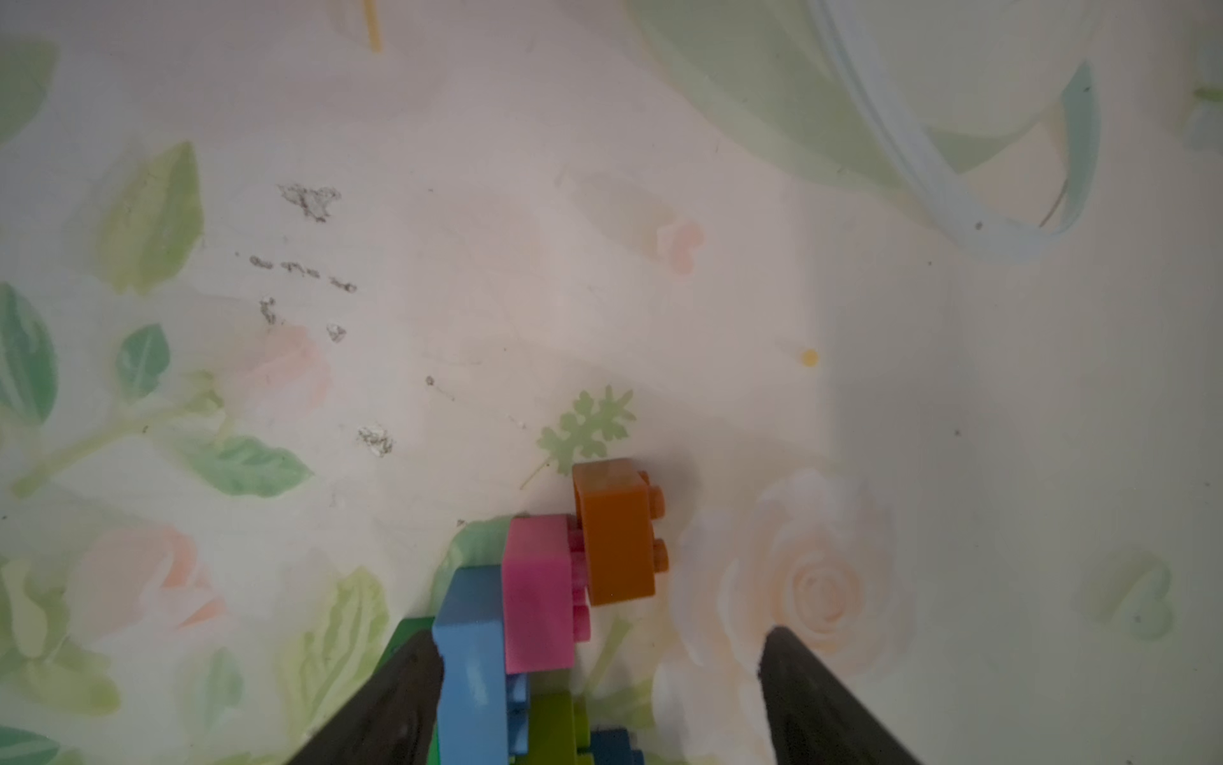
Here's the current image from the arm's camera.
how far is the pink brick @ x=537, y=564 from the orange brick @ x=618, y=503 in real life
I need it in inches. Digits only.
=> 1.1
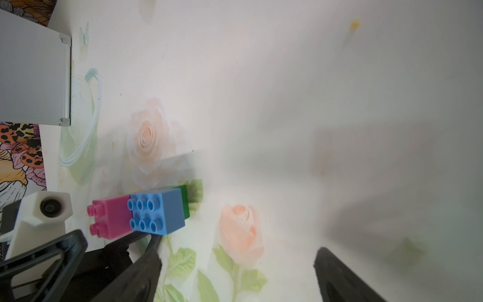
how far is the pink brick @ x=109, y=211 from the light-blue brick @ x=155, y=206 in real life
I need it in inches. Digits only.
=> 2.0
